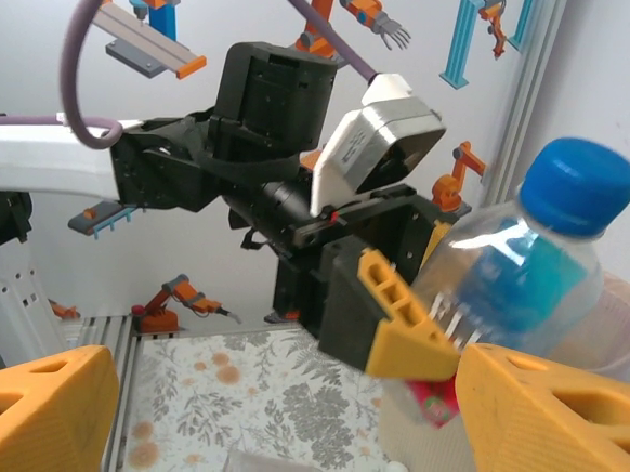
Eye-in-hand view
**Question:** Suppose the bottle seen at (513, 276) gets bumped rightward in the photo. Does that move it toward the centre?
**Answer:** no

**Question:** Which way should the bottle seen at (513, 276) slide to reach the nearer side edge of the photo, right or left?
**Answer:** right

